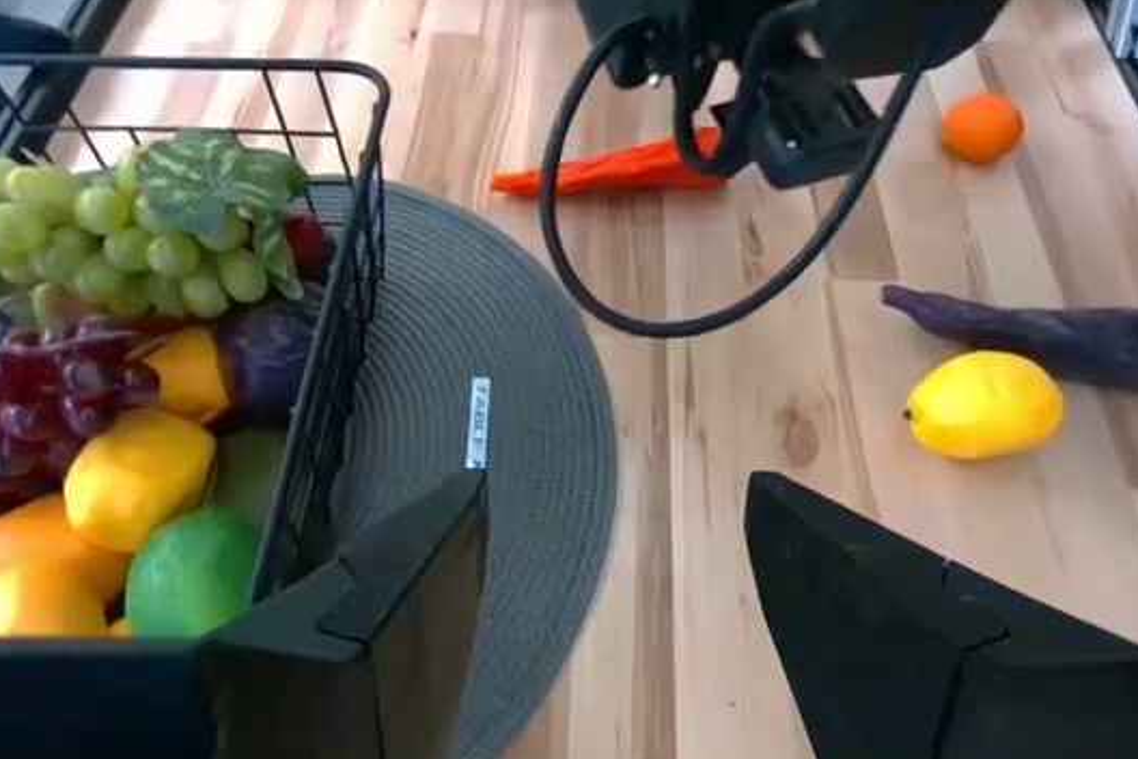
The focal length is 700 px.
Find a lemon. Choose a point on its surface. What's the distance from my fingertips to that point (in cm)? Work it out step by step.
Where the fingertips would meet: pixel (631, 505), depth ≈ 11.0 cm
Lemon: pixel (986, 406), depth ≈ 30.7 cm
Forward = object depth − fingertip depth = 30.7 − 11.0 = 19.7 cm
Right of the fingertips ≈ 17.6 cm
Down from the fingertips ≈ -0.9 cm
Total distance = √(forward² + right² + down²) = √(19.7² + 17.6² + (-0.9)²) = 26.4 cm
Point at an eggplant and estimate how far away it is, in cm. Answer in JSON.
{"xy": [1130, 348], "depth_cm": 33.2}
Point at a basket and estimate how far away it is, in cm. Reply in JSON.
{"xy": [48, 130], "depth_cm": 44.9}
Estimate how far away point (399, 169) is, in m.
0.438
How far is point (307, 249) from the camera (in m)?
0.312
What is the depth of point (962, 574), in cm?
7.2
